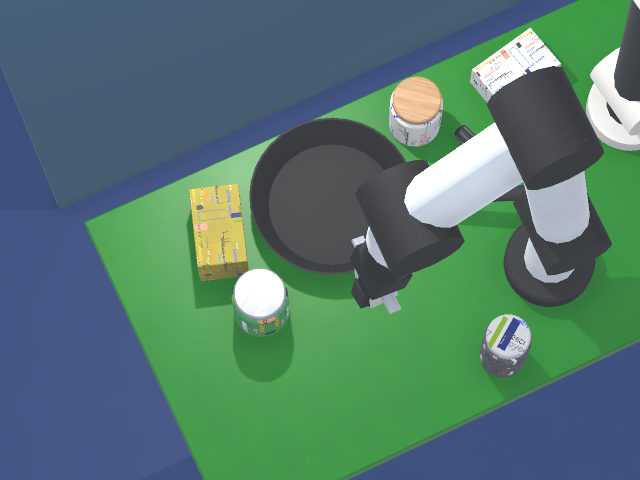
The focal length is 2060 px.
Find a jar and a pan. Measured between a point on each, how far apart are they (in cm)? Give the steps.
Jar: at (505, 345), depth ≈ 285.3 cm
Pan: at (320, 191), depth ≈ 303.8 cm
Offset in the image plane ≈ 33.5 cm
Depth offset = 303.8 − 285.3 = 18.5 cm
Total distance = √(offset in the image plane² + depth offset²) = √(33.5² + 18.5²) = 38.3 cm
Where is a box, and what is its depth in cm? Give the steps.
Location: (512, 63)
Edge pixels: (480, 94), (546, 46)
Size in pixels = √((546 − 480)² + (94 − 46)²) = 82 px
Actual size ≈ 12.1 cm
Depth = focal length × actual size ÷ size in pixels = 2060 × 12.1 ÷ 82 = 304.0 cm
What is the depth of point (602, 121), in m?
3.035
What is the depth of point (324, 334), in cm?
297.8
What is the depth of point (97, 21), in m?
3.292
